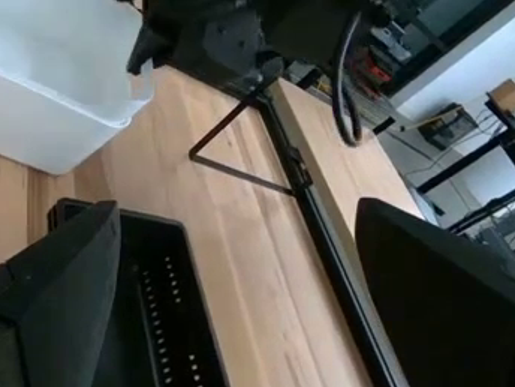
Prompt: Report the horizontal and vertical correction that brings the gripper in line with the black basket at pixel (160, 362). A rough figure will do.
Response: 4 cm to the left, 22 cm down

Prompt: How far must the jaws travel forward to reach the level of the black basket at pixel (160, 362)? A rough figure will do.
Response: 17 cm

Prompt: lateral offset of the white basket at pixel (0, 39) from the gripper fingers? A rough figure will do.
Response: 20 cm to the left

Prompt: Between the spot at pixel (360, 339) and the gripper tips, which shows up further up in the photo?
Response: the gripper tips

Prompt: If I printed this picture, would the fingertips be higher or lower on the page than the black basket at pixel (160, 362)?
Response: higher

